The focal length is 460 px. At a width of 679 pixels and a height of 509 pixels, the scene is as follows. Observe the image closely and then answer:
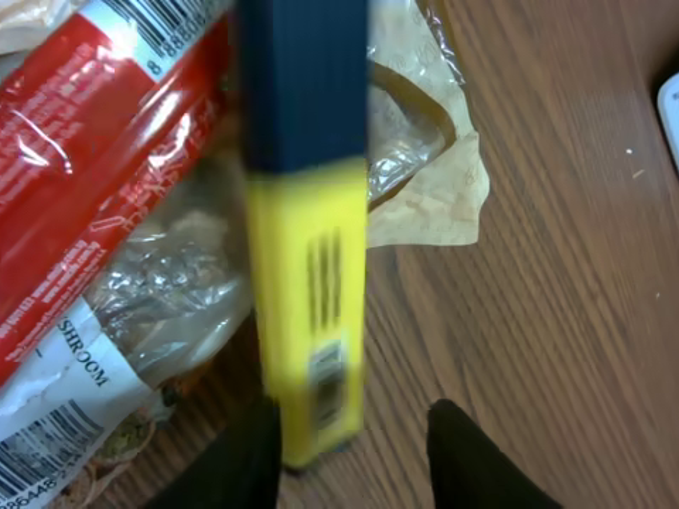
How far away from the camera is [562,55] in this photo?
228 mm

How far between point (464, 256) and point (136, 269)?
0.133 m

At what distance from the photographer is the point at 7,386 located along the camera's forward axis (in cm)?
8.3

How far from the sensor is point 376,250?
0.167 m

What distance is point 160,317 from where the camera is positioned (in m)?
0.099

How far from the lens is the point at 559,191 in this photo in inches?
8.93

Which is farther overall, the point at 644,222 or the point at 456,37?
the point at 644,222

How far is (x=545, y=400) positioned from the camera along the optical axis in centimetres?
22.1

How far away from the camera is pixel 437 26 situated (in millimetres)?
127

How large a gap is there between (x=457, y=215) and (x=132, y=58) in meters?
0.115

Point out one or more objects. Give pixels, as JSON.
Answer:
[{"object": "blurred yellow-and-blue wrapped bar", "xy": [309, 255]}]

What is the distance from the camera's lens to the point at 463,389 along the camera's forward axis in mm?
191

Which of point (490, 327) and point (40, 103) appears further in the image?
point (490, 327)

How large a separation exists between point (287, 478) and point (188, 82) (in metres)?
0.124

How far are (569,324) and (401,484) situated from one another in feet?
0.403

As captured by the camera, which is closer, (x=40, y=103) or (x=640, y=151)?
(x=40, y=103)

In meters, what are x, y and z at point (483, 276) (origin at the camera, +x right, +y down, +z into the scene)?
(0.063, 0.009, 0.197)

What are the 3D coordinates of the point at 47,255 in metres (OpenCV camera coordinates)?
(-0.047, 0.000, 0.075)
